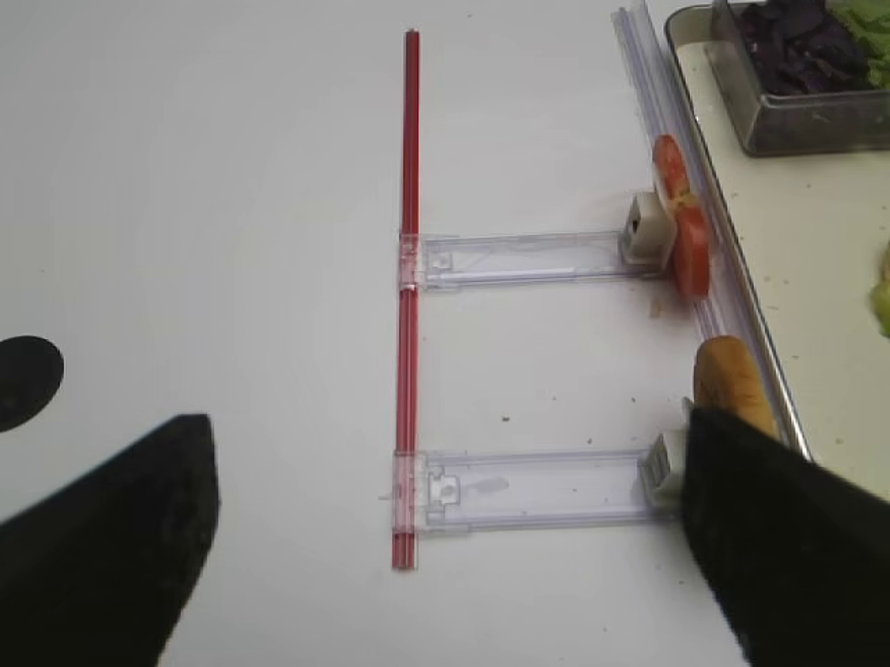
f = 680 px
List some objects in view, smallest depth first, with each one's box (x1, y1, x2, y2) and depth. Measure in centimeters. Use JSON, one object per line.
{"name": "red rod", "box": [392, 29, 420, 570], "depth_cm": 31.5}
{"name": "clear plastic rail", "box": [392, 449, 673, 534], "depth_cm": 33.0}
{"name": "white plastic block", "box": [620, 192, 677, 270], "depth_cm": 36.8}
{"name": "black round disc", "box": [0, 336, 64, 432], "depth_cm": 37.9}
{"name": "clear plastic rail", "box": [400, 229, 662, 290], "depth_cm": 40.7}
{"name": "clear plastic container", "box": [708, 0, 890, 157], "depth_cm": 41.7}
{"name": "purple lettuce", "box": [737, 0, 873, 96], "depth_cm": 47.0}

